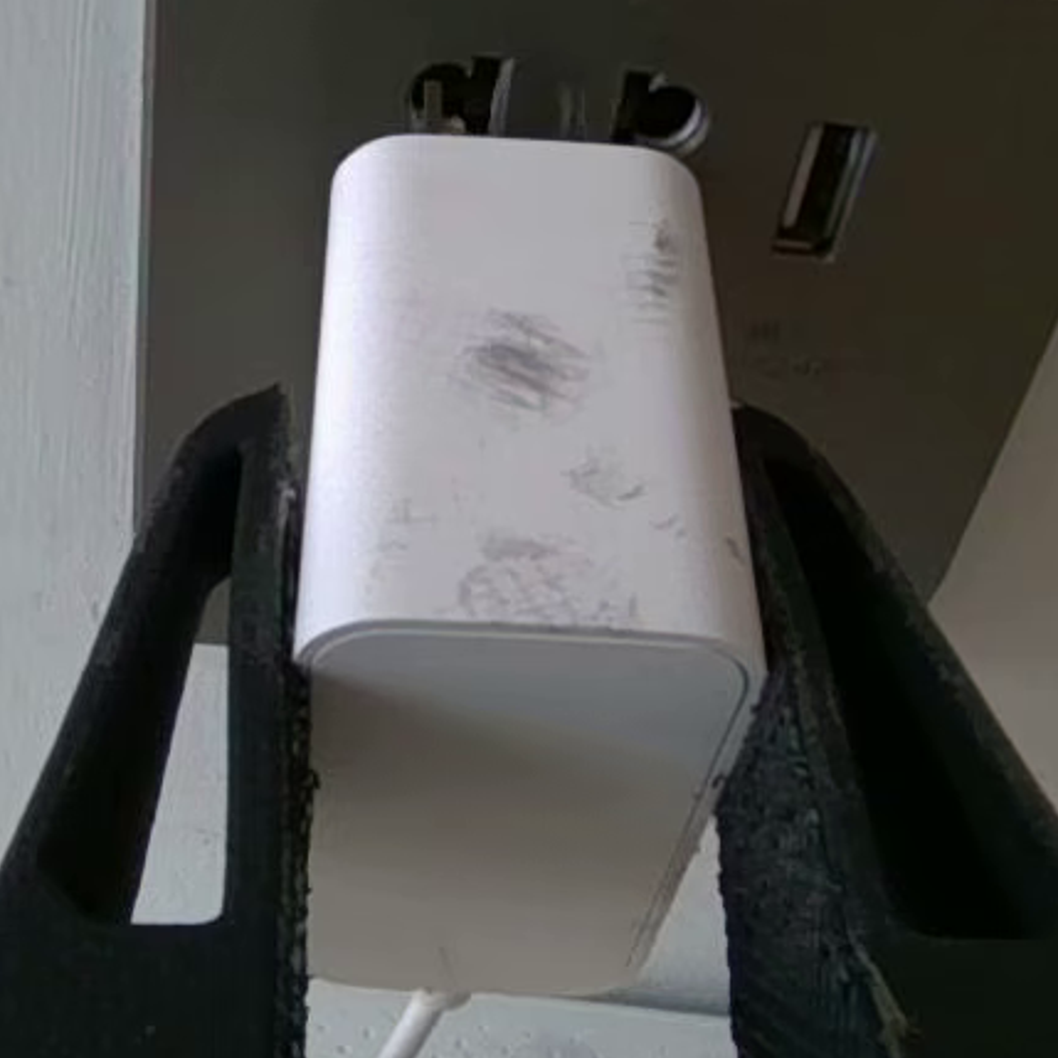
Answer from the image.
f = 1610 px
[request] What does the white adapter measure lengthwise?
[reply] Approx. 0.066 m.
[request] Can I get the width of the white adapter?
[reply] Approx. 0.028 m.
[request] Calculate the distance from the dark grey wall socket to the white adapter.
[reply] Approx. 0.062 m.
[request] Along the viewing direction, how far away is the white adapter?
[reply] Approx. 0.103 m.
